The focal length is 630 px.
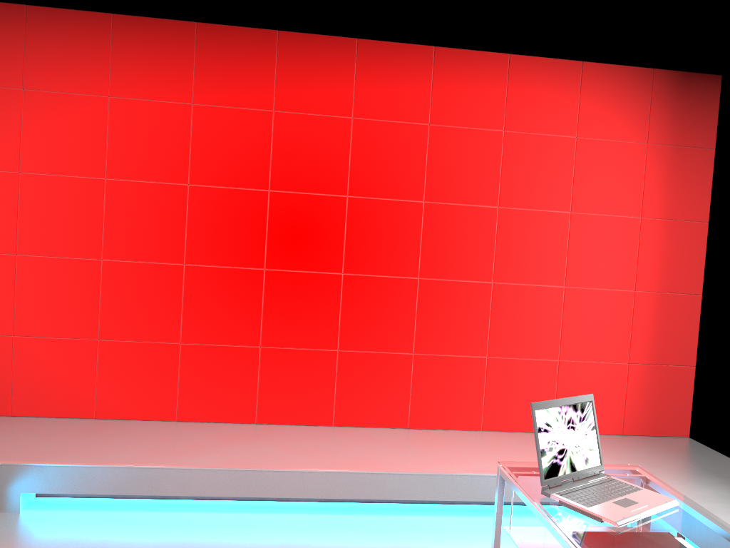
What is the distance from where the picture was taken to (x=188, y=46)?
3.90 meters

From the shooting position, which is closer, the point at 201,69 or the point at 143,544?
the point at 143,544

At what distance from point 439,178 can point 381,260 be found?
0.65 metres

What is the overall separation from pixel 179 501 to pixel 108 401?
0.93 m

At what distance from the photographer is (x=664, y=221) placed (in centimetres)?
431

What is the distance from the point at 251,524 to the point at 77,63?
2.87 m

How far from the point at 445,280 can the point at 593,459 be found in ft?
6.82

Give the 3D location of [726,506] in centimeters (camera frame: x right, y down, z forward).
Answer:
(183, 117, 320)

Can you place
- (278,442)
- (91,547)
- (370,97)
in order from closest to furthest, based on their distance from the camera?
(91,547), (278,442), (370,97)

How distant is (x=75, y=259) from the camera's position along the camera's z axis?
12.8 ft

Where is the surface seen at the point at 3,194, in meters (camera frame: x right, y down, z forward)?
(-2.19, -0.48, 3.83)

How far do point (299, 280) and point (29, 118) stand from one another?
1896 mm

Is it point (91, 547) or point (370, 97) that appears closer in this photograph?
point (91, 547)

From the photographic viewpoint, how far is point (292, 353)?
13.4 feet

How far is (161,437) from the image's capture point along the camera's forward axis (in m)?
3.69

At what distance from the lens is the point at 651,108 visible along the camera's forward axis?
4254mm

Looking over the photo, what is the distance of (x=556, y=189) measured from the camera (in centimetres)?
421

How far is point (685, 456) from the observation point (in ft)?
13.1

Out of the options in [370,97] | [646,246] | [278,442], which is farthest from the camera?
[646,246]

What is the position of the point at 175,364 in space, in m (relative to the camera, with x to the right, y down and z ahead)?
(-1.20, 0.57, 4.00)

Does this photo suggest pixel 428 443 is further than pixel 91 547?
Yes

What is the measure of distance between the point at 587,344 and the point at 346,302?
65.5 inches

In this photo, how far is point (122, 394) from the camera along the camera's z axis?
3.97m
